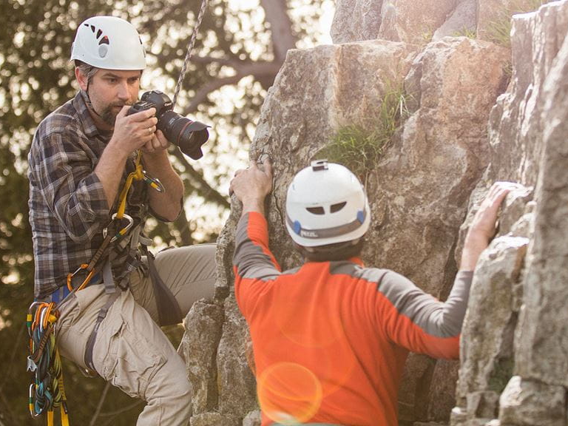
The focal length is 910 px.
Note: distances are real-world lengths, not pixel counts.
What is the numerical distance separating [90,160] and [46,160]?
0.84 feet

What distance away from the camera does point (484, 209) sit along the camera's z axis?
12.9ft

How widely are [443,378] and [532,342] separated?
1.17 metres

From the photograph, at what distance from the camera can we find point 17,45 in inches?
460

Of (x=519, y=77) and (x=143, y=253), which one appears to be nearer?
(x=519, y=77)

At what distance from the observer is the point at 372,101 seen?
16.1ft

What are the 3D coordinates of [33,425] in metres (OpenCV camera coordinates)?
(-3.34, 2.84, 12.28)

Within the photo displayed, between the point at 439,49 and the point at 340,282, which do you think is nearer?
the point at 340,282

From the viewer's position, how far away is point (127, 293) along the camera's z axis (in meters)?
5.20

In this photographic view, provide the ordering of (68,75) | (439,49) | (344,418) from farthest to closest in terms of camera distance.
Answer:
1. (68,75)
2. (439,49)
3. (344,418)

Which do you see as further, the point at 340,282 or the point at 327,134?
the point at 327,134

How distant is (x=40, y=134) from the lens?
4.98 m

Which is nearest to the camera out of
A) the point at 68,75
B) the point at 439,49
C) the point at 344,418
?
the point at 344,418

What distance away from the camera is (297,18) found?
12.0 meters

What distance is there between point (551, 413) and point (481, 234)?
0.86 metres

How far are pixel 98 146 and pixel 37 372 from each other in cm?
132

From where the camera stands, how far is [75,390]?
12537mm

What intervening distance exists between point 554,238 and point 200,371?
2.61 metres

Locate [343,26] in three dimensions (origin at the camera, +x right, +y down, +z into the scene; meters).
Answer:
(0.44, -1.37, 6.67)

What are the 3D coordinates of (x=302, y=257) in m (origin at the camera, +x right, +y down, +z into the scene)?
(0.10, 0.23, 4.84)

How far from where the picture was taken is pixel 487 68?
15.5 ft

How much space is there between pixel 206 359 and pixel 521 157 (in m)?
2.28

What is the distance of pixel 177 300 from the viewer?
5.55m
